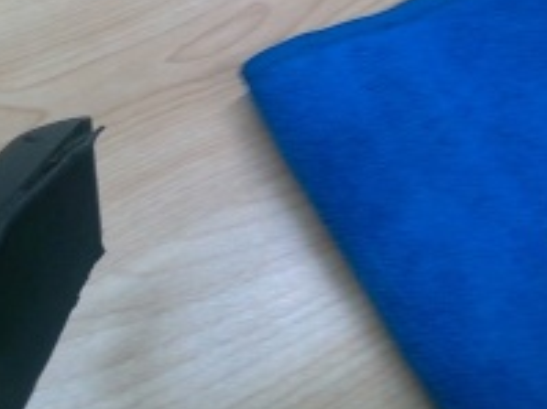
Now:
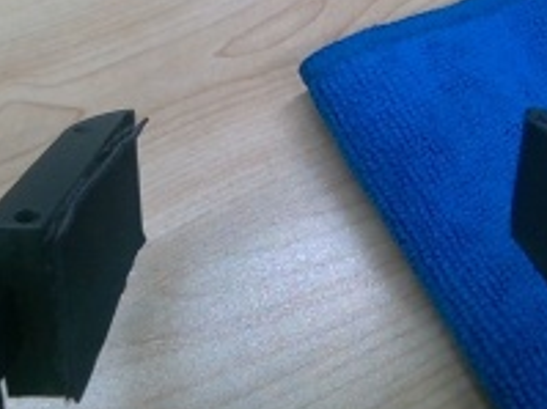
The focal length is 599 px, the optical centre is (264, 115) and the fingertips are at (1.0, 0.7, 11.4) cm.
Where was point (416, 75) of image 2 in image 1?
[342, 76]
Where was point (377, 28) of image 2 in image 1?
[309, 35]
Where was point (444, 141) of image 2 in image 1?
[365, 133]
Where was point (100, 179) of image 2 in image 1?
[41, 192]
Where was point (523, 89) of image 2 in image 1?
[441, 87]
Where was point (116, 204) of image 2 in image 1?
[65, 215]
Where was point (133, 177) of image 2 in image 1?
[87, 181]
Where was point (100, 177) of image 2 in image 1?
[41, 189]
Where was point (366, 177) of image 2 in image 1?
[296, 166]
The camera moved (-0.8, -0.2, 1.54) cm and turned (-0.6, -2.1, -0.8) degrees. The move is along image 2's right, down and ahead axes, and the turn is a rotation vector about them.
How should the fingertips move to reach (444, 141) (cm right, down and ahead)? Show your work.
Match in image 1: (365, 133)
Lens distortion: small
Corrected for the turn = (365, 133) rotated by (0.6, 2.1, 0.8) degrees = (387, 128)
Parallax in x = 387 - 444 = -57 px
Pixels from centre = 387 - 264 = 123 px
Depth = (focal length × move right - pixels from centre × move ahead) / parallax = (599 × (-0.8) - 123 × 1.54) / (-57) = (-479.2 - 189.42) / (-57) = -668.62 / (-57) = 11.7 cm
Right of the camera = (x - centre x) × depth / focal length = (444 - 264) × 11.7 / 599 = 3.5 cm
Down from the camera = (y - centre y) × depth / focal length = (141 - 115) × 11.7 / 599 = 0.5 cm
Offset = (right, down, depth) - fingertips = (3.5, 0.5, 11.7) - (1.0, 0.7, 11.4) = (2.5, -0.2, 0.3) cm
Is that point where the fingertips would close? maybe
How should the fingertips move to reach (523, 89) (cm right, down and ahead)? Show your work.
Match in image 1: (441, 87)
Lens distortion: small
Corrected for the turn = (441, 87) rotated by (0.6, 2.1, 0.8) degrees = (466, 83)
Parallax in x = 466 - 523 = -57 px
Pixels from centre = 466 - 264 = 202 px
Depth = (focal length × move right - pixels from centre × move ahead) / parallax = (599 × (-0.8) - 202 × 1.54) / (-57) = (-479.2 - 311.08) / (-57) = -790.28 / (-57) = 13.9 cm
Right of the camera = (x - centre x) × depth / focal length = (523 - 264) × 13.9 / 599 = 6.0 cm
Down from the camera = (y - centre y) × depth / focal length = (89 - 115) × 13.9 / 599 = -0.6 cm
Offset = (right, down, depth) - fingertips = (6.0, -0.6, 13.9) - (1.0, 0.7, 11.4) = (5.0, -1.3, 2.5) cm
Is that point where the fingertips would close? no
